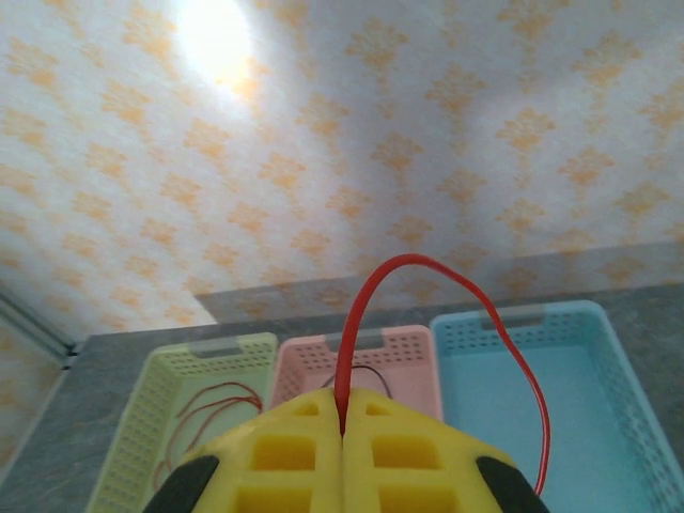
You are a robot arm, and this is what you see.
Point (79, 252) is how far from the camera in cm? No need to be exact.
65
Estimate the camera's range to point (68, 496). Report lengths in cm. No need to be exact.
59
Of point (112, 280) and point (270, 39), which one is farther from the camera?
point (112, 280)
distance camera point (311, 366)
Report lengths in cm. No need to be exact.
61
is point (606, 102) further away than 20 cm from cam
yes
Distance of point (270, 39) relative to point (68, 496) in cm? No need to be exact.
67
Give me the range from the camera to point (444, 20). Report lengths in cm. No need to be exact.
39
